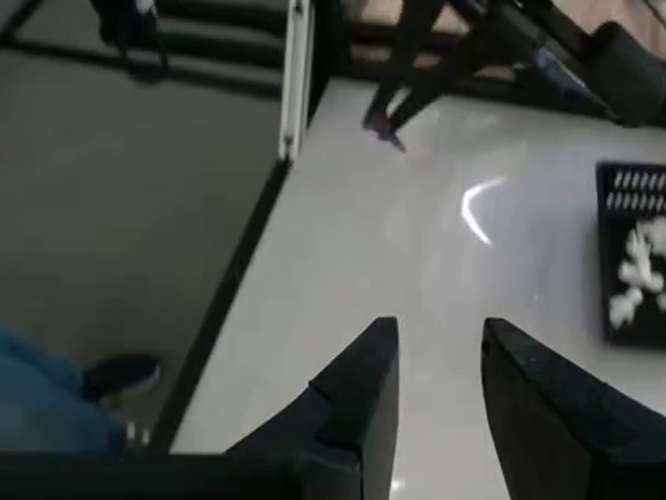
> By how much should the gripper move forward to bring its tips level with the black tray at (645, 191)? Report lengths in cm. Just the number.
33.3
> Is the black tray at (645, 191) to the gripper's left or to its right?
right
